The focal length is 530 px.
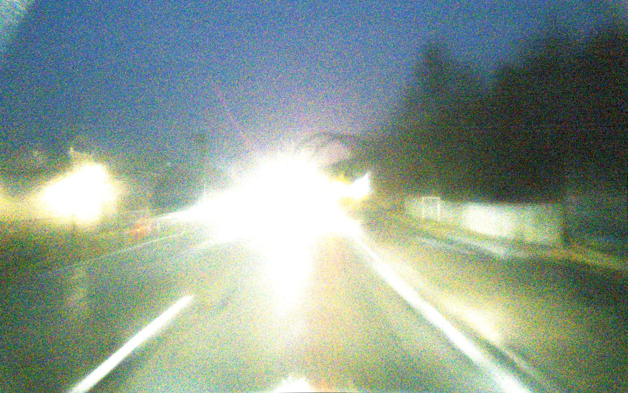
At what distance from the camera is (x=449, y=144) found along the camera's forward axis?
3430cm

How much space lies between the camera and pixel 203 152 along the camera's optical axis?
1613 inches

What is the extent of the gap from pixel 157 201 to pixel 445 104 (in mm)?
56182

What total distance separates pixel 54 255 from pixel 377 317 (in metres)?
9.90

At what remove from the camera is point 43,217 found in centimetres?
7678

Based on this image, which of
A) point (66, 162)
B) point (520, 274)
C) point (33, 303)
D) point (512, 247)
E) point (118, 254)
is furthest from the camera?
point (66, 162)

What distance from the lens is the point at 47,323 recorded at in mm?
6570

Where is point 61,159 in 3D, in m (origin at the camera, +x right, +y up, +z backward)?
(-37.31, 4.60, -76.61)

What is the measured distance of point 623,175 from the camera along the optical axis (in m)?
9.57

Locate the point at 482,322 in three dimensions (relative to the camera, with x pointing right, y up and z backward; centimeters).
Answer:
(191, -143, -614)

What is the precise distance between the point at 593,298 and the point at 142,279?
7778mm

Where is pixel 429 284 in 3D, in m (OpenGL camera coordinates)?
(1.84, -1.45, -8.83)

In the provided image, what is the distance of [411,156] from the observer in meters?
32.9

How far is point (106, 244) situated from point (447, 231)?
1176cm

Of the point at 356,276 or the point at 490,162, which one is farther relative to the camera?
the point at 490,162

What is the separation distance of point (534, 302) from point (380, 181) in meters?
56.6

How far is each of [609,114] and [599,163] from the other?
3.63 feet

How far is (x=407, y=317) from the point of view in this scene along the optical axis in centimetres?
676

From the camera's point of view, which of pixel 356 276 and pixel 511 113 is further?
pixel 511 113

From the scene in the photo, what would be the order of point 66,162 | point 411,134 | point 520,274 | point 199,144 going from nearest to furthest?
1. point 520,274
2. point 411,134
3. point 199,144
4. point 66,162

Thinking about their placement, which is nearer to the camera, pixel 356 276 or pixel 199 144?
pixel 356 276

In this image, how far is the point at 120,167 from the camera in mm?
77265

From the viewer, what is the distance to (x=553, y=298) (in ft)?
22.7
